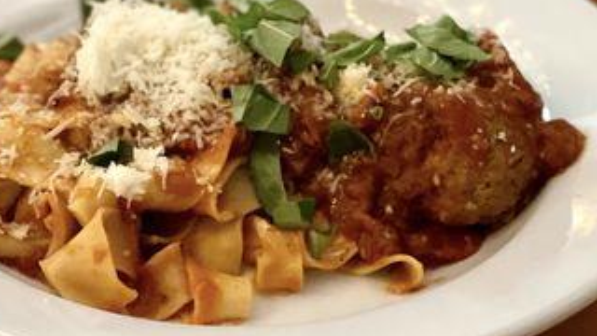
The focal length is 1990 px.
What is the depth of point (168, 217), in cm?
63.2
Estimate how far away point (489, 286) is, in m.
0.564
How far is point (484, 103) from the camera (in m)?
0.619
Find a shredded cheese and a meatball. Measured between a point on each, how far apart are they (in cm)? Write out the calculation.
Shredded cheese: pixel (155, 68), depth ≈ 63.8 cm
Meatball: pixel (448, 163), depth ≈ 61.3 cm
Difference across the image ≈ 9.6 cm
Depth difference = 63.8 − 61.3 = 2.5 cm
Total distance = √(difference across the image² + depth difference²) = √(9.6² + 2.5²) = 9.9 cm
